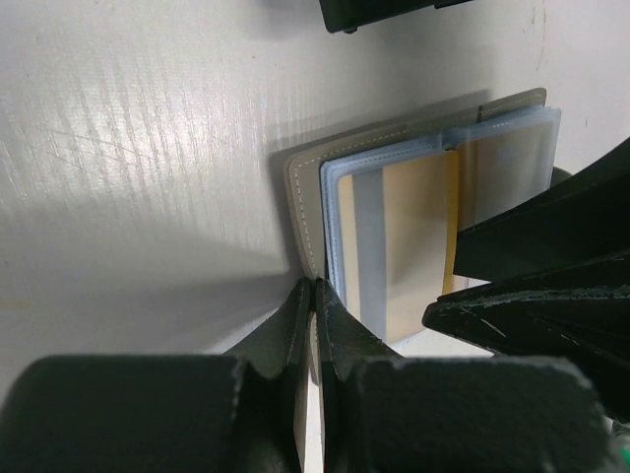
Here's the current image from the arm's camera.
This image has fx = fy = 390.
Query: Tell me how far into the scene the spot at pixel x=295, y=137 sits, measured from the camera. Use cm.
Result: Approximately 13.4 cm.
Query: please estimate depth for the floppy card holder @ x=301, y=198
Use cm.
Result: That's 13.5 cm.
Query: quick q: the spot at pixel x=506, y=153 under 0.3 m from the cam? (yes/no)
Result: Yes
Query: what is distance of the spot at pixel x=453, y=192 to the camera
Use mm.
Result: About 173 mm from the camera.
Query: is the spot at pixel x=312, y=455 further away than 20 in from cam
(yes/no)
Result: No
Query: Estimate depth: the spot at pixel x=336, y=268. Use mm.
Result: I'd say 149 mm.
